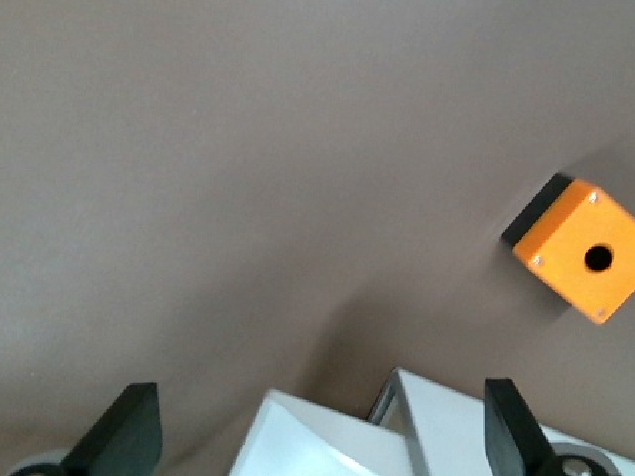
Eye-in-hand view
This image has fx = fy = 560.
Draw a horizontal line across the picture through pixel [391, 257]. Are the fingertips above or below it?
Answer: below
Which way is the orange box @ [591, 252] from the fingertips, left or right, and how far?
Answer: 18 cm to the right
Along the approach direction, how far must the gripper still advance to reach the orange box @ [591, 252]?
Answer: 23 cm
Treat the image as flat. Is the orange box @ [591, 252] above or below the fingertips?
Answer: above
